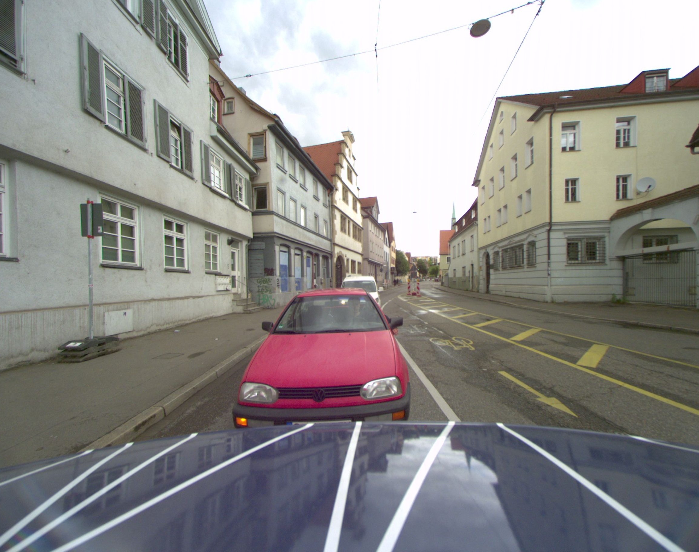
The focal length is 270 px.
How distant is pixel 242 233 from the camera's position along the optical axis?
42.2 ft

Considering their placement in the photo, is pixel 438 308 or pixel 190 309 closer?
pixel 190 309

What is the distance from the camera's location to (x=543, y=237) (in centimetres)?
1560

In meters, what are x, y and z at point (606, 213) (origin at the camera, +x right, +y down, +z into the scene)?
(14.03, -3.41, 14.56)

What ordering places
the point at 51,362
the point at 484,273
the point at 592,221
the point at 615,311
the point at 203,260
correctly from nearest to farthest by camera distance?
the point at 51,362, the point at 203,260, the point at 615,311, the point at 592,221, the point at 484,273

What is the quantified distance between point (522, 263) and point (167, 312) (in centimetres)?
2038

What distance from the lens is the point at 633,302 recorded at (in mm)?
13674

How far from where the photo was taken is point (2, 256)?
4766 millimetres

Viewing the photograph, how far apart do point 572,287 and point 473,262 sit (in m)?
14.0

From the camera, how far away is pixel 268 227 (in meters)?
14.4

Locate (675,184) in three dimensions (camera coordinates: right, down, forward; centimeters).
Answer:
(1716, -481, 1396)

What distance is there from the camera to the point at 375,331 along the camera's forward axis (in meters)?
4.10

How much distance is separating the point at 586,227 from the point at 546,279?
3.42 metres

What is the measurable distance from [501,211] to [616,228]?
827cm

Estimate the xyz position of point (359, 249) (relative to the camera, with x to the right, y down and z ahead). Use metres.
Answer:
(1.22, -3.13, 32.75)

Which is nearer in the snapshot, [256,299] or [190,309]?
[190,309]

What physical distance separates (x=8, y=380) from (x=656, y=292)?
2415 centimetres

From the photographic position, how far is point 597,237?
14.8m

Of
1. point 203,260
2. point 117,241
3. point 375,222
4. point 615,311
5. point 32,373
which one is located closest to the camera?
point 32,373

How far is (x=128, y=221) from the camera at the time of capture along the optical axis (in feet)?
24.4

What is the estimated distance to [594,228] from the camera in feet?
48.4

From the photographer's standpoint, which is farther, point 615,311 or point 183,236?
point 615,311

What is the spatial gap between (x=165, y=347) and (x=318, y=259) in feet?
49.0
